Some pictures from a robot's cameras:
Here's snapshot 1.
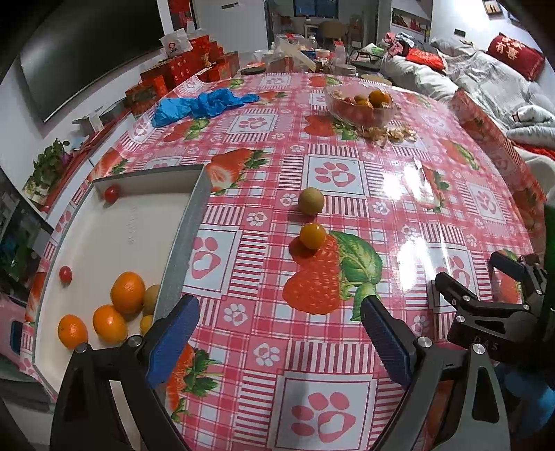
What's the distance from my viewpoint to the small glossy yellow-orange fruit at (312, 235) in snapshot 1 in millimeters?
178 mm
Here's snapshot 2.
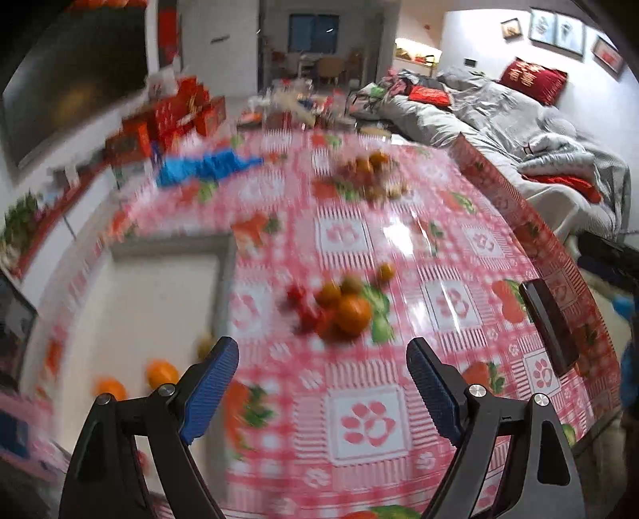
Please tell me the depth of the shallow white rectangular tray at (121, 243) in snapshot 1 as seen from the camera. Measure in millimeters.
204 mm
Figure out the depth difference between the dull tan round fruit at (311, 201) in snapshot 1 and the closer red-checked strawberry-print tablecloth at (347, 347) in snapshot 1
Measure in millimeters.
52 mm
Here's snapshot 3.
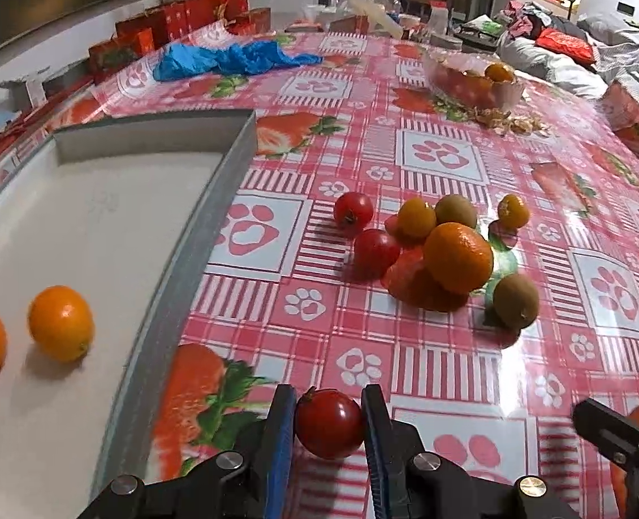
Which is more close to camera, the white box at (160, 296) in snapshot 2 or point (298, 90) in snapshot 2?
the white box at (160, 296) in snapshot 2
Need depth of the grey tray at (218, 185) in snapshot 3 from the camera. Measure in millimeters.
182 mm
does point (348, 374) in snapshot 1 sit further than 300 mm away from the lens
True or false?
false
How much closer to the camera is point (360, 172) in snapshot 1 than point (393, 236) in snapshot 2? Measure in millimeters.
111 mm
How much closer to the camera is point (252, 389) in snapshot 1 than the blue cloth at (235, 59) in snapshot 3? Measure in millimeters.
289 mm
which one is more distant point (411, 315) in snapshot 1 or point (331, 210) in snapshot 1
point (331, 210) in snapshot 1
